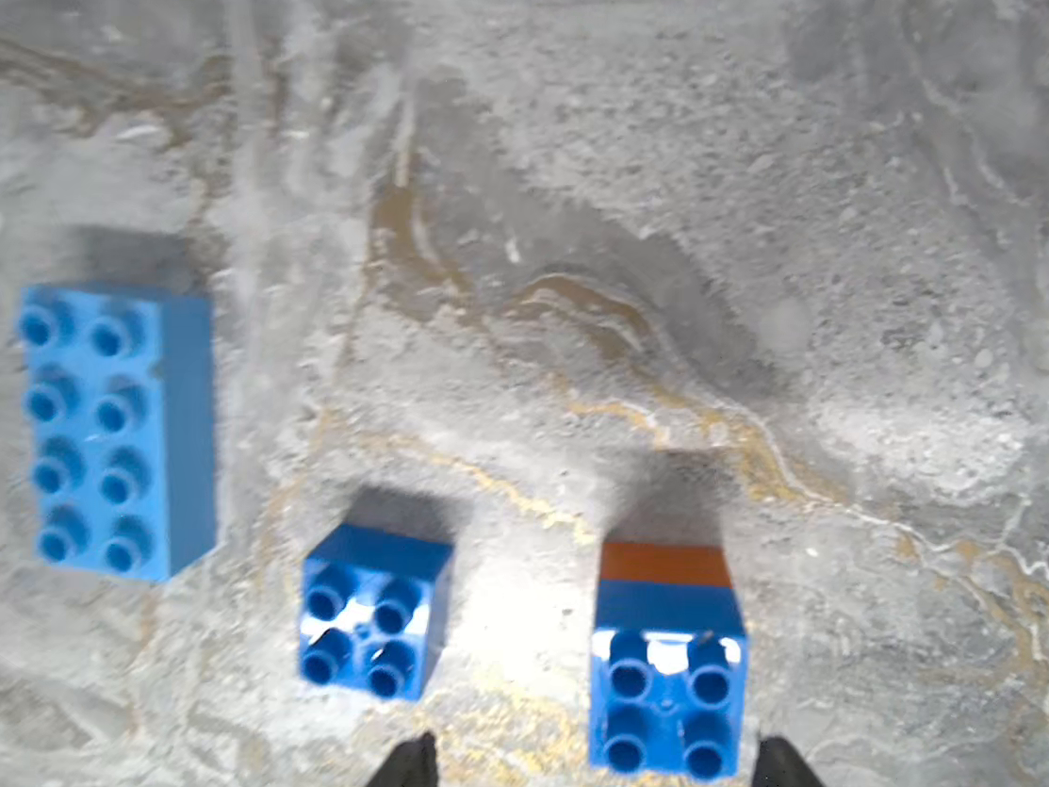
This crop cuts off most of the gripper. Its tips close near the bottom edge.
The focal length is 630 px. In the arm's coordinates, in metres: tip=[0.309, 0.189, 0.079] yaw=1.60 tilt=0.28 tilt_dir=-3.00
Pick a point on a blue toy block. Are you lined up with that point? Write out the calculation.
Blue toy block: at (666, 696)
Where the gripper would land: (606, 664)
Gap right in the picture ~ 0.012 m
Gap up in the picture ~ -0.007 m
Picture right, in the arm's axes = (cos(yaw), sin(yaw)) = (cos(1.60), sin(1.60)) = (-0.029, 1.000)
Picture up, in the arm's axes = (-sin(yaw), cos(yaw)) = (-1.000, -0.029)
Move = gap right * picture right + gap up * picture up = 0.012 * (-0.029, 1.000) + (-0.007) * (-1.000, -0.029) = (0.007, 0.012) m
Goal = tip + move = (0.309, 0.189) + (0.007, 0.012) = (0.316, 0.201) m
Distance to move = sqrt(0.007**2 + 0.012**2) = 0.014 m
Lined up (within 0.02 m)? 0.014 < 0.02, so yes
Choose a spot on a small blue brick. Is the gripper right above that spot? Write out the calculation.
Small blue brick: at (373, 614)
Where the gripper would land: (606, 664)
Gap right in the picture ~ -0.055 m
Gap up in the picture ~ -0.001 m
Picture right, in the arm's axes = (cos(yaw), sin(yaw)) = (cos(1.60), sin(1.60)) = (-0.029, 1.000)
Picture up, in the arm's axes = (-sin(yaw), cos(yaw)) = (-1.000, -0.029)
Move = gap right * picture right + gap up * picture up = -0.055 * (-0.029, 1.000) + (-0.001) * (-1.000, -0.029) = (0.003, -0.055) m
Goal = tip + move = (0.309, 0.189) + (0.003, -0.055) = (0.312, 0.134) m
Distance to move = sqrt(0.003**2 + (-0.055)**2) = 0.055 m
Lined up (within 0.02 m)? 0.055 >= 0.02, so no
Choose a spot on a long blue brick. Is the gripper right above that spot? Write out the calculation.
Long blue brick: at (115, 434)
Where the gripper would land: (606, 664)
Gap right in the picture ~ -0.111 m
Gap up in the picture ~ 0.038 m
Picture right, in the arm's axes = (cos(yaw), sin(yaw)) = (cos(1.60), sin(1.60)) = (-0.029, 1.000)
Picture up, in the arm's axes = (-sin(yaw), cos(yaw)) = (-1.000, -0.029)
Move = gap right * picture right + gap up * picture up = -0.111 * (-0.029, 1.000) + 0.038 * (-1.000, -0.029) = (-0.035, -0.112) m
Goal = tip + move = (0.309, 0.189) + (-0.035, -0.112) = (0.274, 0.077) m
Distance to move = sqrt((-0.035)**2 + (-0.112)**2) = 0.117 m
Lined up (within 0.02 m)? 0.117 >= 0.02, so no
